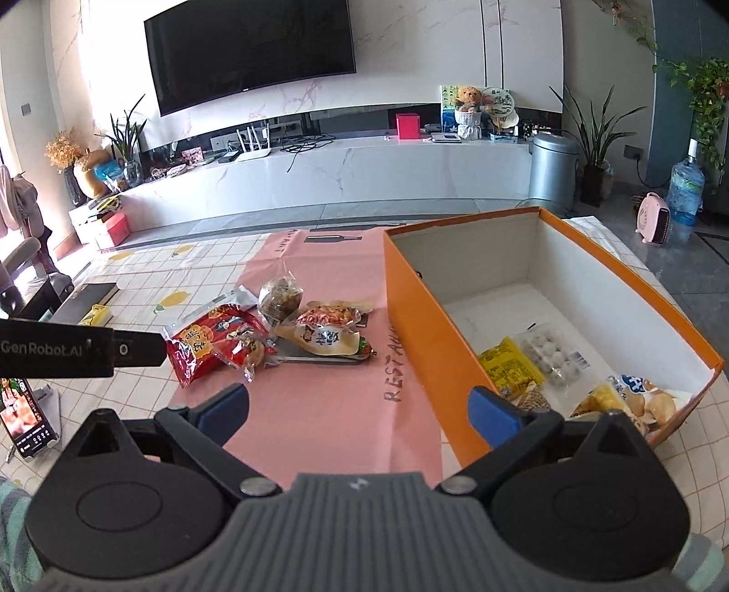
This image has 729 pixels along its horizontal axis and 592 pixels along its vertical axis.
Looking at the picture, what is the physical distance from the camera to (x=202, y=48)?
132.7 cm

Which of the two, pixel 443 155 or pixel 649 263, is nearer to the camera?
pixel 649 263

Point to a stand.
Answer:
[52, 410]

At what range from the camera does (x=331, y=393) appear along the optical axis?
0.34 m

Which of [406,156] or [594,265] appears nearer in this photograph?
[594,265]

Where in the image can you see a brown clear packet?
(279, 296)

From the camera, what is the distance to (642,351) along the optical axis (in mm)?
257

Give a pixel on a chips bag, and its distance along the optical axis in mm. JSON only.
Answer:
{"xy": [638, 401], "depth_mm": 213}

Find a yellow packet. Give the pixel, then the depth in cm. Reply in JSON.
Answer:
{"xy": [510, 364], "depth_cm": 31.9}

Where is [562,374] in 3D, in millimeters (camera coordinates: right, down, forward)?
(208, 69, 302)

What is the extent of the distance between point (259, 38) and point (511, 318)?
6.025ft

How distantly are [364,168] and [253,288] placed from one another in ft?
4.46

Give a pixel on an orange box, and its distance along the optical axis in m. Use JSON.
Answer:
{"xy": [428, 319], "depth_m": 0.267}

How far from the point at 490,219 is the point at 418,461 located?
0.28 meters

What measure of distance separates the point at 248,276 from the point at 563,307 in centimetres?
45.7

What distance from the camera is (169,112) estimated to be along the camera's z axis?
157.7 cm

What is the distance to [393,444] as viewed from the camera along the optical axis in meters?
0.28

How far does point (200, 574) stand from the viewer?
0.03 metres

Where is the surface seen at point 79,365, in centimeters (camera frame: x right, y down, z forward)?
(-10.3, 2.2, 9.3)

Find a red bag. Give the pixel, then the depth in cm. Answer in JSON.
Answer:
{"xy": [205, 346], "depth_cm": 37.1}

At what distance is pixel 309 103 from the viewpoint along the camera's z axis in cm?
165.8

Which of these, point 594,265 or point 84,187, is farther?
point 84,187

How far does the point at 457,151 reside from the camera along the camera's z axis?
5.101 feet
